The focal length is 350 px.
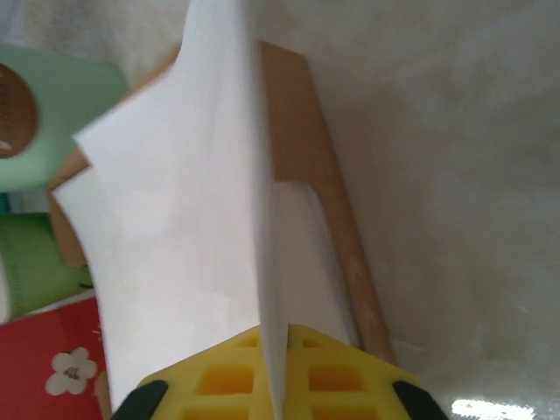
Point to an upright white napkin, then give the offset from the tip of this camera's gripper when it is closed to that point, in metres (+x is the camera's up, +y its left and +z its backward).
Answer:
[175,219], offset (0.033, 0.054, -0.082)

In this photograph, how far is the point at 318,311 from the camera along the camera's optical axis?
133mm

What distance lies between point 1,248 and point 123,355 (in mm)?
109

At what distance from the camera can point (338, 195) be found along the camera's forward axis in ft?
0.510

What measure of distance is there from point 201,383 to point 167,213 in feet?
0.408

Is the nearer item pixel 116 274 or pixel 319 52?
pixel 319 52

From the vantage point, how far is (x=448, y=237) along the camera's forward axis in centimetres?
13.8

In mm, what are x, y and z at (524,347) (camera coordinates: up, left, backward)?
(-50, -91, -126)

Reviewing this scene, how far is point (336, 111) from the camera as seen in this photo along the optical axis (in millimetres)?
161

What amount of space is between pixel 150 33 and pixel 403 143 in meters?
0.201

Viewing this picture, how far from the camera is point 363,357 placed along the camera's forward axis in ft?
0.236

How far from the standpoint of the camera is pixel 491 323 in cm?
13.2

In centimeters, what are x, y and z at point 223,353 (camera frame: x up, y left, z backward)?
(-3.0, 1.2, -7.4)

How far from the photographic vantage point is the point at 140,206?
0.624 ft

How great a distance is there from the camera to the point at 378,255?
6.21 inches

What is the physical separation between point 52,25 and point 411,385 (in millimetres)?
439

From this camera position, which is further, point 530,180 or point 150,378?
point 530,180

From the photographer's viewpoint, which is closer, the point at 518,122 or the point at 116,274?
the point at 518,122
